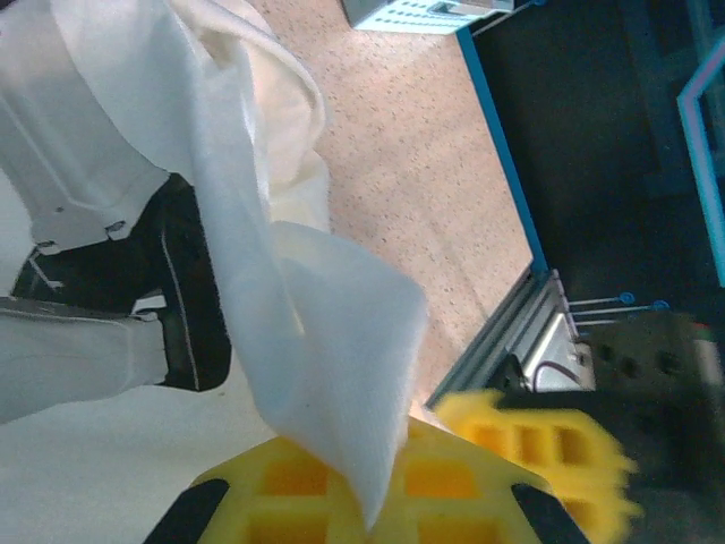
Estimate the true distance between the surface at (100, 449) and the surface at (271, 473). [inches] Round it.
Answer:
8 inches.
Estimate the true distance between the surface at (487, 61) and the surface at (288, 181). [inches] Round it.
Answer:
18 inches.
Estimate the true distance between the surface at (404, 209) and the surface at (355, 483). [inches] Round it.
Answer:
15 inches.
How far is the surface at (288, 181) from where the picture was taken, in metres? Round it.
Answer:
0.29 metres.
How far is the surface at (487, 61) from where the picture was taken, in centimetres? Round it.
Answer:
62 centimetres.
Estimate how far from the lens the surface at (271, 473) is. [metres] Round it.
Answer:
0.07 metres.
